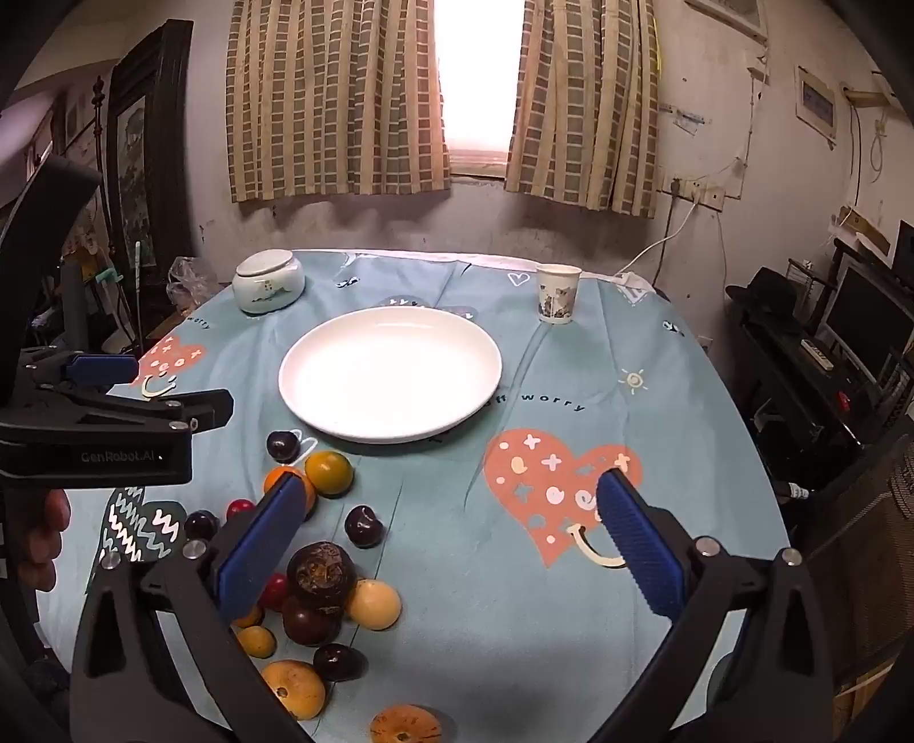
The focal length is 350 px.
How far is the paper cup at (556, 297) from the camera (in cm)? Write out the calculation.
Real size ~ 9.0 cm
Edge pixels: (553, 324), (560, 264)
Size in pixels = sqrt((560 - 553)**2 + (324 - 264)**2) = 60 px
Depth = focal length * real size / size in pixels = 350 * 9.0 / 60 = 52.5 cm
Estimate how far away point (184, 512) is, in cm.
24.3
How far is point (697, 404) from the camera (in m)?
0.36
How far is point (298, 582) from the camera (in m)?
0.17
